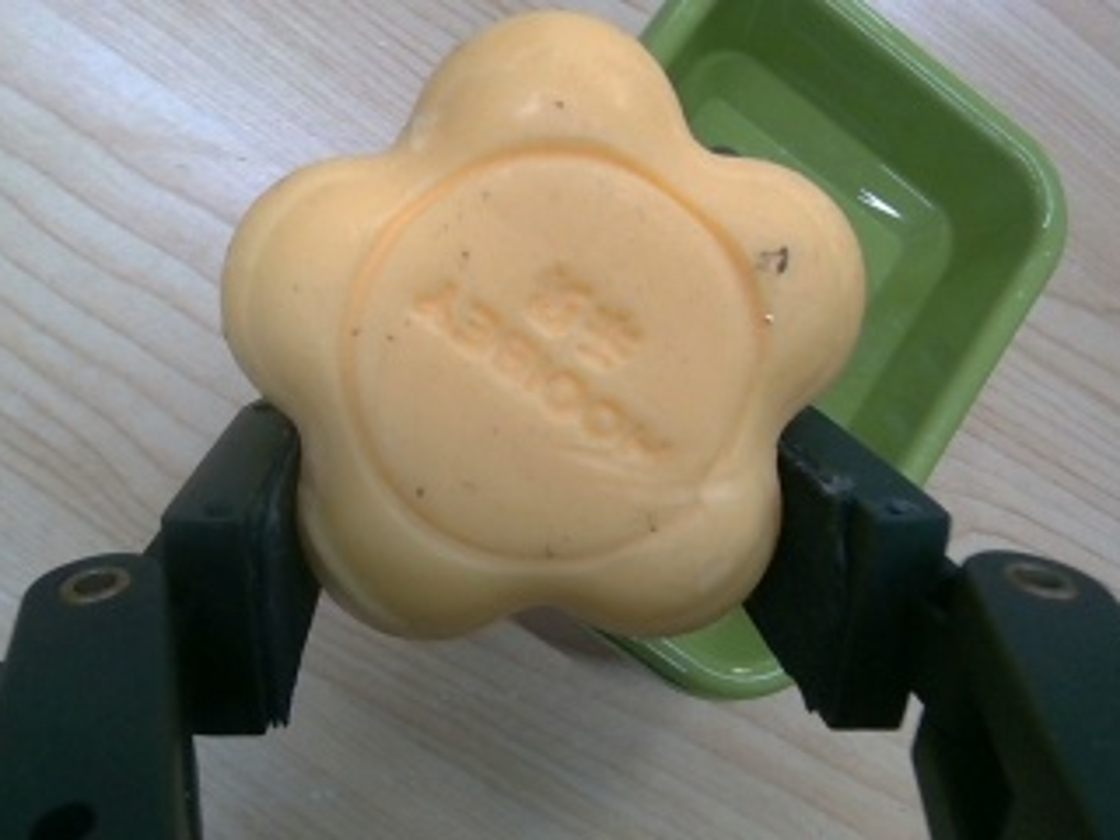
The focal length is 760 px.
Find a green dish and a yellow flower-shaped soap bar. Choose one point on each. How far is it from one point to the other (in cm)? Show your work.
Green dish: at (810, 89), depth ≈ 16.8 cm
Yellow flower-shaped soap bar: at (544, 295), depth ≈ 7.1 cm
Gap across the image ≈ 9.1 cm
Depth gap = 16.8 − 7.1 = 9.7 cm
Total distance = √(gap across the image² + depth gap²) = √(9.1² + 9.7²) = 13.3 cm
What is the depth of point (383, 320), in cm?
7.2
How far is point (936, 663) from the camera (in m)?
0.07
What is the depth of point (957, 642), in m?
0.07
